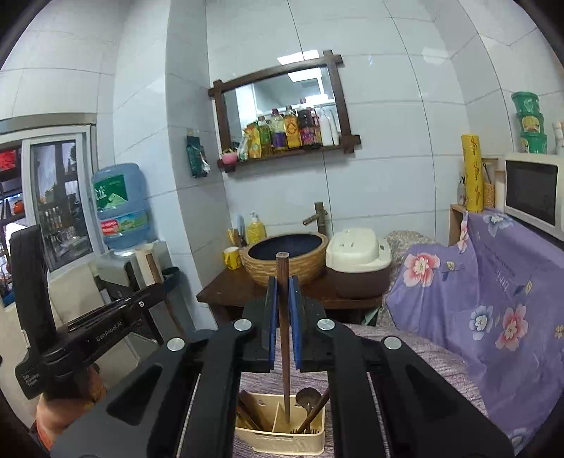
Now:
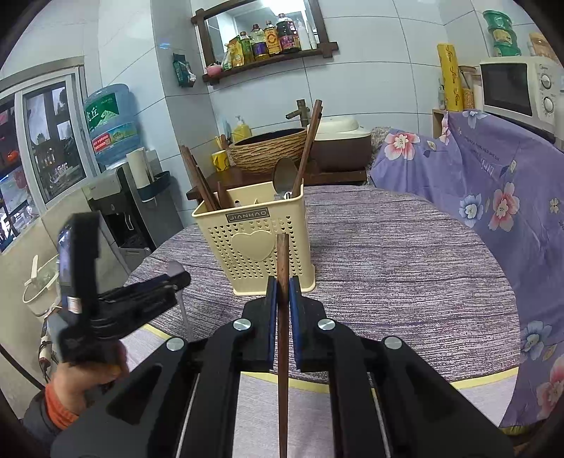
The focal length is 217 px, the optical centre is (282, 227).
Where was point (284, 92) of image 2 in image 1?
[303, 190]
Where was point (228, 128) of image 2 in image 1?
[242, 223]
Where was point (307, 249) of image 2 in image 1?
[322, 442]
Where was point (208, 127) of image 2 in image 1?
[220, 221]
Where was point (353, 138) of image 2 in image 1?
[373, 271]
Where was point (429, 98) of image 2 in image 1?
[448, 192]
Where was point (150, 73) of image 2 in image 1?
[162, 157]
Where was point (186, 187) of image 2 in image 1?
[196, 288]
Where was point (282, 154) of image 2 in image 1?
[298, 275]
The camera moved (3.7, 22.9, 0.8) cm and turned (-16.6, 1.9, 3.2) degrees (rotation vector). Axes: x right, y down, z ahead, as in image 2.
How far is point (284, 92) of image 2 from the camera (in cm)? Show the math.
Same point in image 1: (303, 190)
Lens distortion: too large to triangulate
Estimated depth: about 103.4 cm
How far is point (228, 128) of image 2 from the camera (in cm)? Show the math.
Same point in image 1: (242, 223)
Lens distortion: too large to triangulate
Estimated depth: about 119.4 cm
